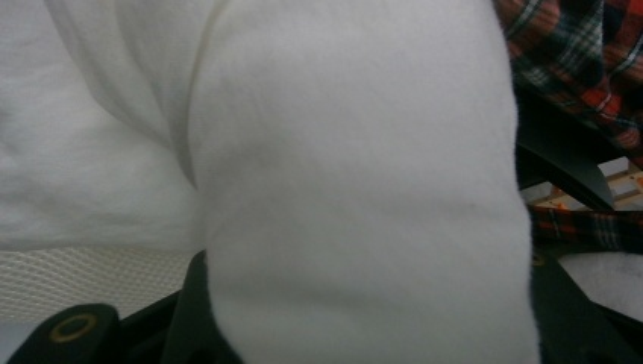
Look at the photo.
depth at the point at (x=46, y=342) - 5.7 cm
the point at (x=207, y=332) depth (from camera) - 5.8 cm
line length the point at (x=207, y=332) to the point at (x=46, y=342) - 2.7 cm
